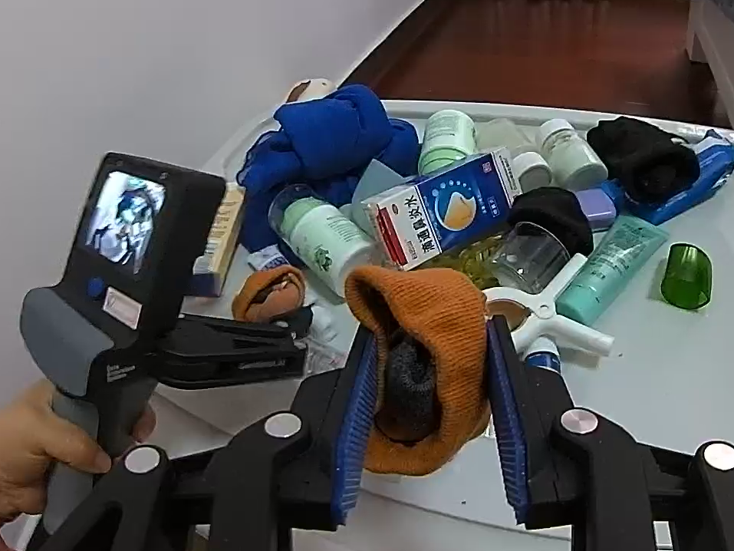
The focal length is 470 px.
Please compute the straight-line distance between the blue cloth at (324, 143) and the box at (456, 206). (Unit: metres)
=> Around 0.116 m, point to point.
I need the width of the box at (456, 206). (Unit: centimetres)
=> Just about 5.3 cm.
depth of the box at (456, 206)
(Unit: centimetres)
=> 32.2 cm or so.
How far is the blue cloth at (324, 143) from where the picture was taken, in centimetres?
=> 35.3 cm.
